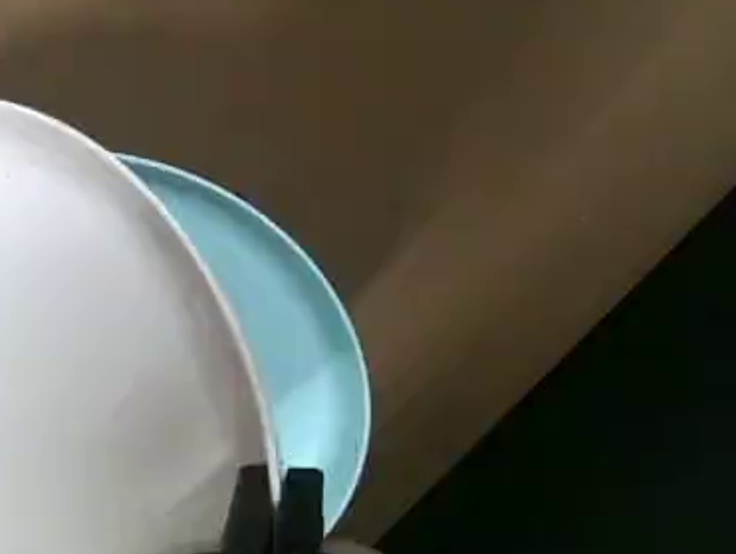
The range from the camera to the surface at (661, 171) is 55.0 centimeters.
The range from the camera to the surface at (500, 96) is 39.0 centimeters.
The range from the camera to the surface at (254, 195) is 34.2 centimeters.
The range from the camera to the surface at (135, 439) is 16.3 centimeters.
